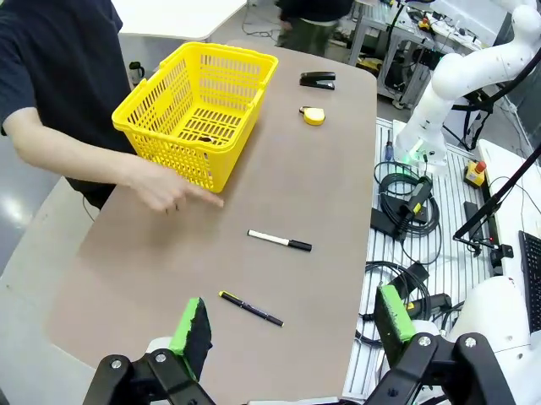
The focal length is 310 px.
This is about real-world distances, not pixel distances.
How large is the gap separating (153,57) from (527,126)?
12.678 ft

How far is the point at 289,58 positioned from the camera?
3.444 feet

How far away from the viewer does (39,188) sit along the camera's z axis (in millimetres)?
1699

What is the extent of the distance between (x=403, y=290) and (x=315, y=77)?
701 millimetres

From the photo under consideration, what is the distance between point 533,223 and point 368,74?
0.871 m

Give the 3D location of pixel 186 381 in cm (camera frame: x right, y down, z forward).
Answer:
(-2.7, 5.7, 8.5)

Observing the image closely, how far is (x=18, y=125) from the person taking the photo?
17.10 inches

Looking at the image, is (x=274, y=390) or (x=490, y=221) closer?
(x=274, y=390)

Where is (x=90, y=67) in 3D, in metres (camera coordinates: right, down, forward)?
(-0.435, -0.336, 0.606)

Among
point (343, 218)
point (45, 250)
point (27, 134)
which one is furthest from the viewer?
point (45, 250)

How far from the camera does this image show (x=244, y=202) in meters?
0.678

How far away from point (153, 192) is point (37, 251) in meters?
1.507

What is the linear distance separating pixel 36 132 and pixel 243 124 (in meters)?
0.406

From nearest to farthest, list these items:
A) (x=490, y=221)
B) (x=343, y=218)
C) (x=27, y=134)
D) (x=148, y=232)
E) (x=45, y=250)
(x=27, y=134) < (x=148, y=232) < (x=343, y=218) < (x=490, y=221) < (x=45, y=250)

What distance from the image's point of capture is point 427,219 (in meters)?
0.879

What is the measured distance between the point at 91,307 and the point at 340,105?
0.876 meters

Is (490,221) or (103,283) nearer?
(103,283)

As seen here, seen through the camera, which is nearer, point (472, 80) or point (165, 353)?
point (165, 353)

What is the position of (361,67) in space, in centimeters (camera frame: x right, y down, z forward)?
(82.8, -123.7, 248.1)

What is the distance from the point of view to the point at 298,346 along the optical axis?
1.705ft

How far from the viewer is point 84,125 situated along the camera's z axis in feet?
2.199

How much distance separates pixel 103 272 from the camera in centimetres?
55.0

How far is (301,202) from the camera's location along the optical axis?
694 mm
